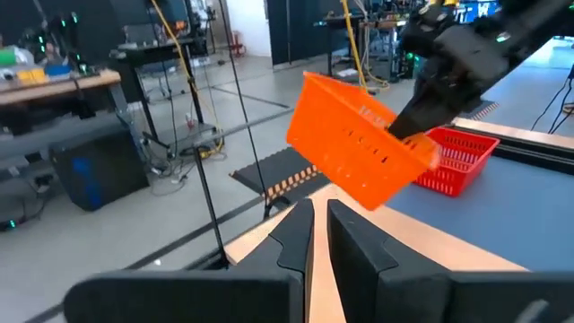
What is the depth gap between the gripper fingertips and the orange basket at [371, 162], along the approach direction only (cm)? About 17cm.
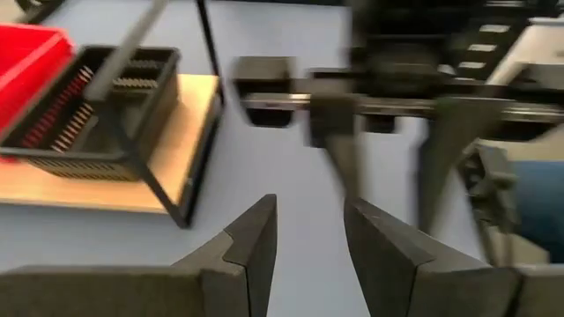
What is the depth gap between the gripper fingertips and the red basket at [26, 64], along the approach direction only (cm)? About 19cm.
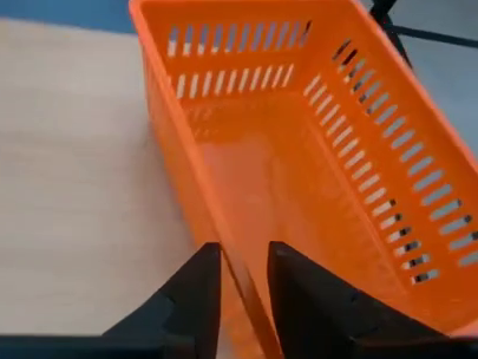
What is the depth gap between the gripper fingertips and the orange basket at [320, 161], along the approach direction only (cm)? About 10cm.
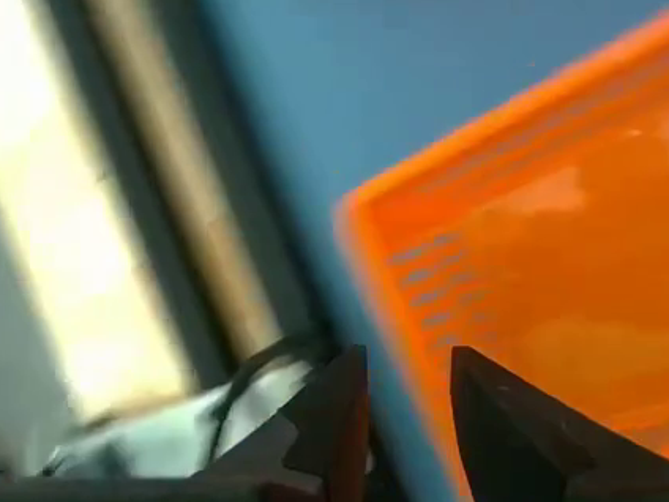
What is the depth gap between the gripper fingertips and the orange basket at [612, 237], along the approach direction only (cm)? About 5cm.
